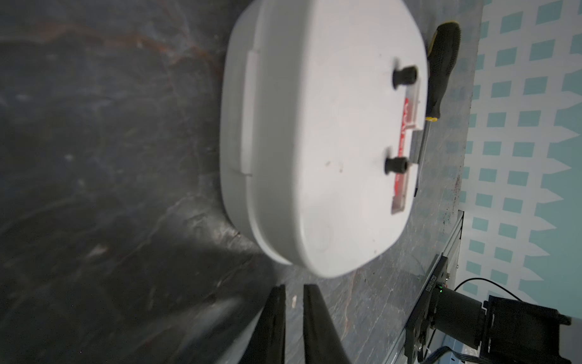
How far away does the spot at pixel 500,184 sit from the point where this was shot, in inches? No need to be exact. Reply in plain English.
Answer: The depth is 19 inches.
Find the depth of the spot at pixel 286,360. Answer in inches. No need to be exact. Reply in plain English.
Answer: Estimated at 5 inches.
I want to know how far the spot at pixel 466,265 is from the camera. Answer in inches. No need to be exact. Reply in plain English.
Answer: Depth: 23 inches.
